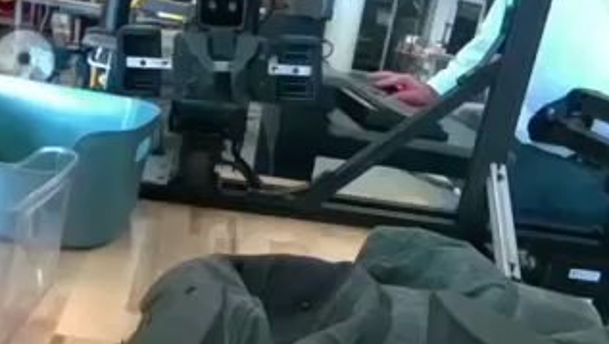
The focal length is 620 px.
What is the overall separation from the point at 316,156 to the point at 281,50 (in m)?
0.234

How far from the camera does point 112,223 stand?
0.467m

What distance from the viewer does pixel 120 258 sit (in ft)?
1.448

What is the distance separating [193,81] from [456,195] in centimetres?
34.4

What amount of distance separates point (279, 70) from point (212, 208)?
139mm

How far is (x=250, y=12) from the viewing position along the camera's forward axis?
0.526 metres

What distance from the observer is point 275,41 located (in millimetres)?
543

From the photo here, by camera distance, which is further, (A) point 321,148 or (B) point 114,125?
(A) point 321,148

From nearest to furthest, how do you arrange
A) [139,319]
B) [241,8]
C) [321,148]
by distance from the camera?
[139,319] < [241,8] < [321,148]

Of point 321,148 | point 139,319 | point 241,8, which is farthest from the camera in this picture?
point 321,148

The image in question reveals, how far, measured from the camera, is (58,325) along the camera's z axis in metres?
0.357

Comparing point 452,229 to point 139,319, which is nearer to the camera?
point 139,319

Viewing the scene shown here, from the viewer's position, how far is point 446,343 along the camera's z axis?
0.316ft

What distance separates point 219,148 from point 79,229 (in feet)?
0.544

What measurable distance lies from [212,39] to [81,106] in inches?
4.99

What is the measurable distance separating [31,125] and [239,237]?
21.1 cm

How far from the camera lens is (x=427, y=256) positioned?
460 mm

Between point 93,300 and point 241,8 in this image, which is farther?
point 241,8

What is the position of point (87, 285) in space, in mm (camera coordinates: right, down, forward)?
(-144, 75, 402)

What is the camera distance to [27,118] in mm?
541

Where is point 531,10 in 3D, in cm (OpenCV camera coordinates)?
(21.6, -15.4, 61.2)

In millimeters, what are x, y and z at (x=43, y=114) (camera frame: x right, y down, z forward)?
(-229, -50, 538)

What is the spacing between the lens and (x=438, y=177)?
0.767 m
